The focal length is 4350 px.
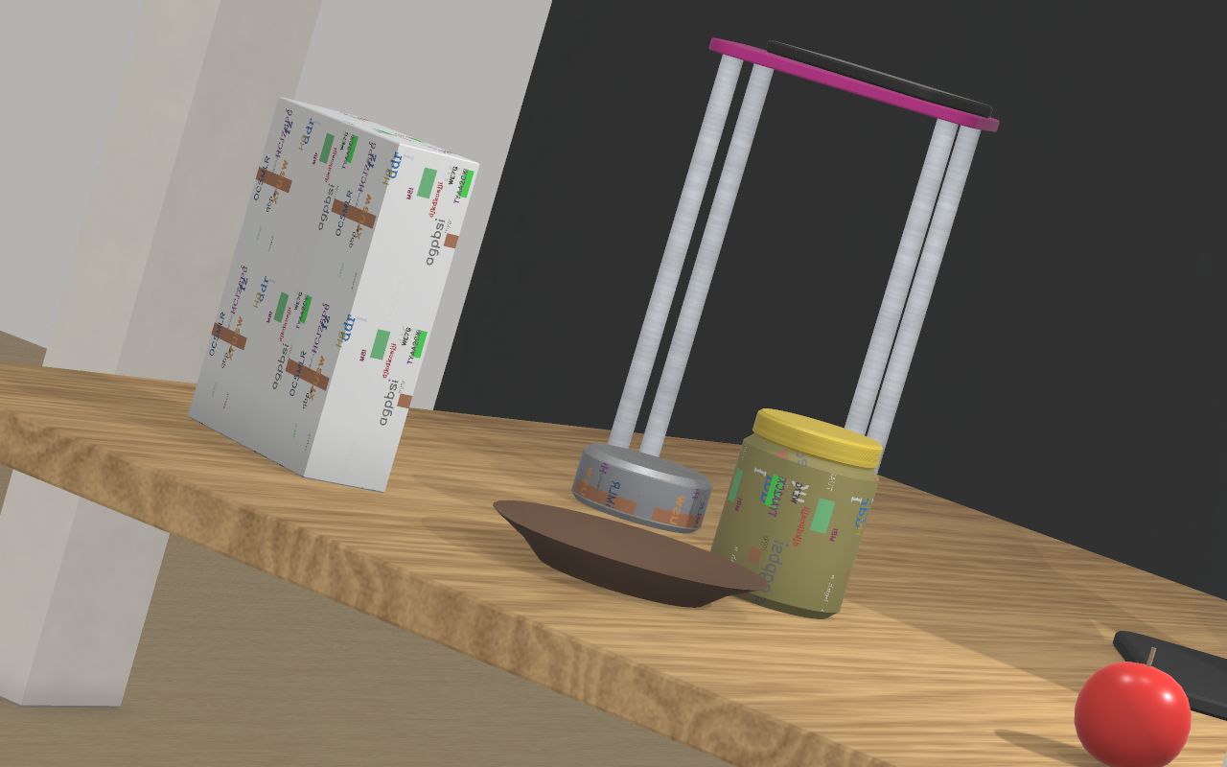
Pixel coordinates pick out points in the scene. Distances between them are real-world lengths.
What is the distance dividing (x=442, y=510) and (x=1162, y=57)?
12.827 feet

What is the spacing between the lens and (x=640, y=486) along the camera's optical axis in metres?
2.699

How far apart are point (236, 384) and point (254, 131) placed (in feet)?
8.699

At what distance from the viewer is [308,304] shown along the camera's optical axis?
250.5cm

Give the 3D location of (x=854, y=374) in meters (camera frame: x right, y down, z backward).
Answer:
(0.374, -0.014, -6.741)

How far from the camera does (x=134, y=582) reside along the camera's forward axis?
5247 millimetres

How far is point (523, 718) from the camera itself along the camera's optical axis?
6019 mm

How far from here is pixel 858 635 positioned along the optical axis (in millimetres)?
2506

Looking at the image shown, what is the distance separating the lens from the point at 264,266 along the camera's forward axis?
2549 millimetres

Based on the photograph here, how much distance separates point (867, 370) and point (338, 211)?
42.4cm

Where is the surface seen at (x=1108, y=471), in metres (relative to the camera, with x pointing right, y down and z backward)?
(0.707, 0.125, -6.209)

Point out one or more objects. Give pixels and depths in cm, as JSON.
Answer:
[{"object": "phone", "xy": [879, 79], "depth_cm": 277.3}, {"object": "box", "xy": [333, 294], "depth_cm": 248.6}]

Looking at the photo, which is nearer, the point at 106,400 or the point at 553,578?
the point at 553,578

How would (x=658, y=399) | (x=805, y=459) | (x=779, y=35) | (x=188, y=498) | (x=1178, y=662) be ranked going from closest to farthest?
(x=188, y=498) → (x=805, y=459) → (x=1178, y=662) → (x=658, y=399) → (x=779, y=35)

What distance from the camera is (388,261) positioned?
2.474 m

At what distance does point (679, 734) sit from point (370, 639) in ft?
13.592

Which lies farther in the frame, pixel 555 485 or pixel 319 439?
pixel 555 485

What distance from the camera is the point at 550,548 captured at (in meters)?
2.394
